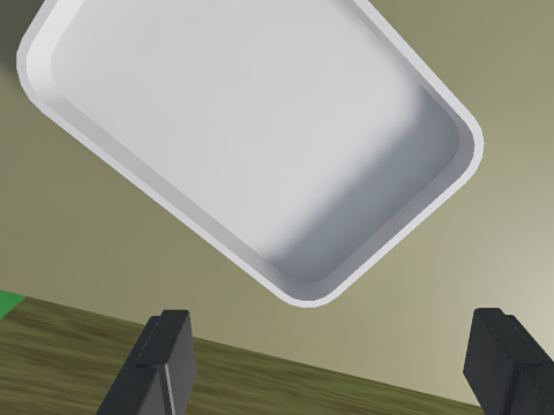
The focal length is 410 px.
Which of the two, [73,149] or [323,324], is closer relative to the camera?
[73,149]

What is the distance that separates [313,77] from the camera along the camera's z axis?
261 millimetres

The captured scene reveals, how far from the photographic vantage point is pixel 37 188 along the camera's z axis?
0.980 feet

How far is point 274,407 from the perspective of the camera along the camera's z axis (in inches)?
27.26

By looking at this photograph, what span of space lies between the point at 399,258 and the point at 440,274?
35 mm

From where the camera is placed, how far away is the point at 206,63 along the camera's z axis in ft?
0.858

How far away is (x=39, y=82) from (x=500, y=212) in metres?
0.315

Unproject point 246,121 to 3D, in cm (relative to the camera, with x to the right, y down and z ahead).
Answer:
(-2.0, -5.6, 27.2)

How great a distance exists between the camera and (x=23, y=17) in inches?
10.26

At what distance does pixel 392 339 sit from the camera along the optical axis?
1.081 ft

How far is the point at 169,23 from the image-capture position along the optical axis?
0.835 feet

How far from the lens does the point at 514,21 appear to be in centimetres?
24.7

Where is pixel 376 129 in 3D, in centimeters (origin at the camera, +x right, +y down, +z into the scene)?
(6.6, -5.1, 27.0)

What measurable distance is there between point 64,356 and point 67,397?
86mm

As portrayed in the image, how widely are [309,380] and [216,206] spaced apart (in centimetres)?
59.5
